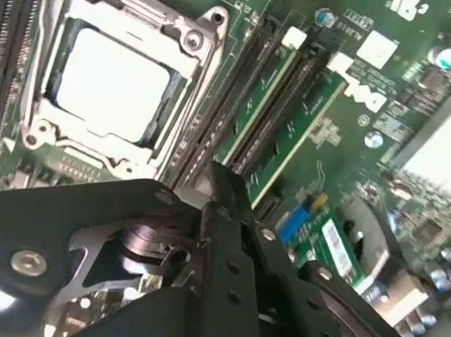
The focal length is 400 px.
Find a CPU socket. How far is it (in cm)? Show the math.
Position in the image: (109, 81)
Endpoints: (47, 52), (200, 101)
Apparent size = sqrt((200 - 47)^2 + (101 - 52)^2) = 161 px
Real size ≈ 7.1 cm
Distance from the camera = focal length * real size / apparent size = 400 * 7.1 / 161 = 17.6 cm
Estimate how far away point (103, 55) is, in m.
0.173
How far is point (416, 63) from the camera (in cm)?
17.3
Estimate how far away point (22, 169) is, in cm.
21.0
